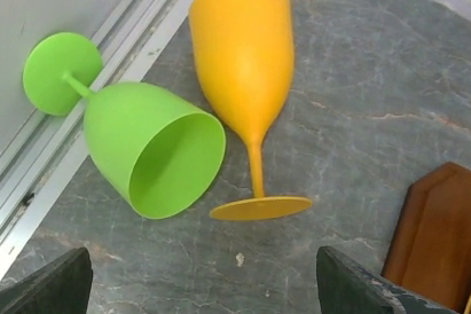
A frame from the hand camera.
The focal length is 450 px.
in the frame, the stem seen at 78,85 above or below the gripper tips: Above
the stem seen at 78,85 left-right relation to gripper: Left
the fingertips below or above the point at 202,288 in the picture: Above
